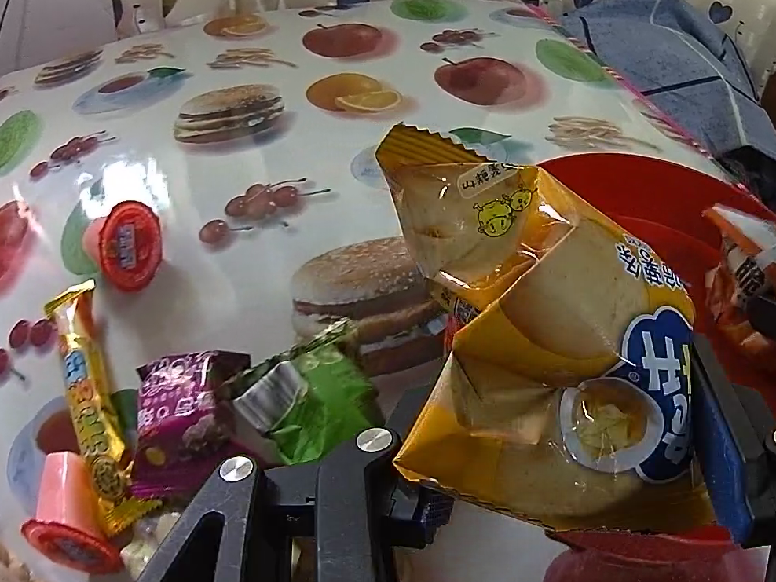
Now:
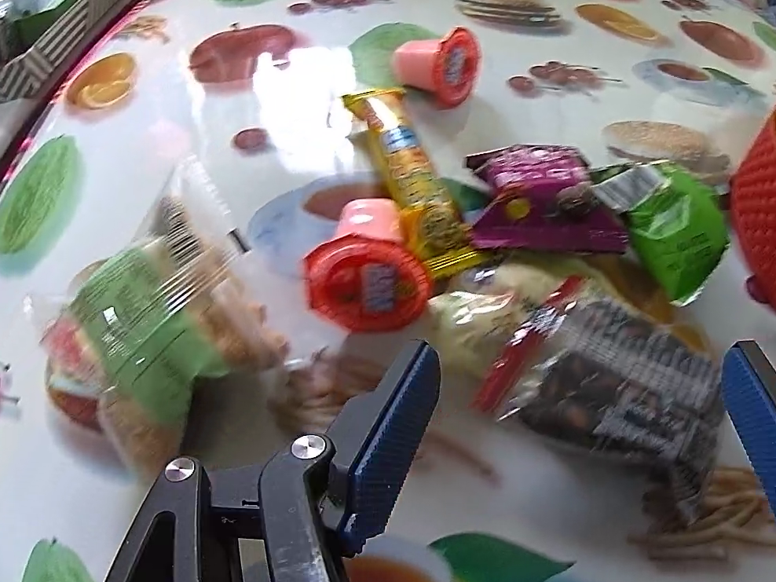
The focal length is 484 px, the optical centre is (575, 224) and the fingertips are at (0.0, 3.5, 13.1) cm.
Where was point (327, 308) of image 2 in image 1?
[61, 561]
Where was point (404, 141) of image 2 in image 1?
[75, 373]
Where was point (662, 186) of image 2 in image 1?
[302, 392]
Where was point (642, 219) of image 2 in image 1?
[287, 437]
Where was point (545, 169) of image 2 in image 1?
[175, 399]
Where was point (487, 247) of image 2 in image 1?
[146, 496]
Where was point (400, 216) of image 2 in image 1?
[80, 468]
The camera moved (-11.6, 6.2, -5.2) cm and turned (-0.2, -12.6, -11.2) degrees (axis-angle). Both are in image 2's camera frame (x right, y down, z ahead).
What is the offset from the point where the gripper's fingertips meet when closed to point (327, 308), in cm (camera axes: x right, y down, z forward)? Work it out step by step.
In image 1: (61, 561)
Lens distortion: too large to triangulate
Depth by eye ≈ 15.8 cm
Right of the camera ≈ -9.0 cm
Down from the camera ≈ 3.1 cm
Offset = (right, down, depth) − fingertips = (-9.0, 3.1, 15.8) − (0.0, 3.5, 13.1) = (-9.0, -0.4, 2.7) cm
Would the fingertips close on that exact spot? no
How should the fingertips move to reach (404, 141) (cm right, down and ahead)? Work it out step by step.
In image 1: (75, 373)
Lens distortion: too large to triangulate
Depth by eye ≈ 21.1 cm
Right of the camera ≈ -7.9 cm
Down from the camera ≈ -3.8 cm
Offset = (right, down, depth) − fingertips = (-7.9, -3.8, 21.1) − (0.0, 3.5, 13.1) = (-7.9, -7.3, 8.0) cm
Would the fingertips close on that exact spot? no
